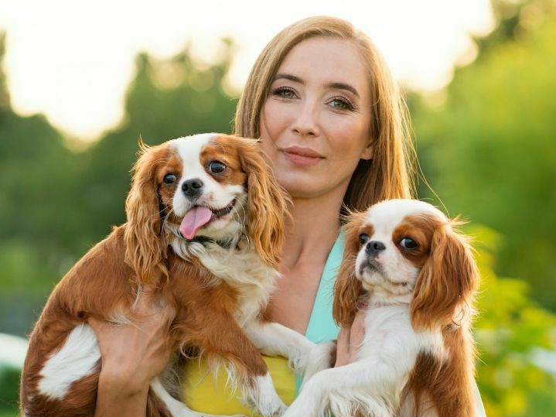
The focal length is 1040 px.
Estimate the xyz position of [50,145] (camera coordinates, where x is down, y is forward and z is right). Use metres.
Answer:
(-2.97, 49.41, -10.78)

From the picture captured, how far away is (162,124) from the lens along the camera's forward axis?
120 ft

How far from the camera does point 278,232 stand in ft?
13.4

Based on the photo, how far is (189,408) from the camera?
12.6 ft

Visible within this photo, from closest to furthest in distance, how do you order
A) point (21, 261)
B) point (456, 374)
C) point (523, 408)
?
point (456, 374) < point (523, 408) < point (21, 261)

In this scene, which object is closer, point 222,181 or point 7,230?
point 222,181

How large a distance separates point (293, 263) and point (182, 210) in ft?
2.17

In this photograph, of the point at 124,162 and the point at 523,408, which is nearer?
the point at 523,408

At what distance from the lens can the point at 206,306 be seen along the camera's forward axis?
152 inches

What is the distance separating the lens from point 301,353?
388cm

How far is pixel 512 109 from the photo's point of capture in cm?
2440

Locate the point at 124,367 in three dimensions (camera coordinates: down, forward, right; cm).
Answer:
(57, 374, -55)

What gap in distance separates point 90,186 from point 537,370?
3152 centimetres

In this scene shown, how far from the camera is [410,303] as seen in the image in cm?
370

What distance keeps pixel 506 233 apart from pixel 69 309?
20916 mm

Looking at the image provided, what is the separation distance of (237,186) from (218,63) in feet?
129

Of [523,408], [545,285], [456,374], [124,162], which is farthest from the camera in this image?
[124,162]

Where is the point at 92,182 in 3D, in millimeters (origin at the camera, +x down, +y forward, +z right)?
(-925, 37810, -6730)

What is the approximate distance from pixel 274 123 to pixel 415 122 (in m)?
25.4

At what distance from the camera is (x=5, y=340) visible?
28.5m

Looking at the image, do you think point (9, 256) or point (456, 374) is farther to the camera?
point (9, 256)

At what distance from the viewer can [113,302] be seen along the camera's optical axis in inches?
153

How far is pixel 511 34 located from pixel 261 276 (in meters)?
35.4
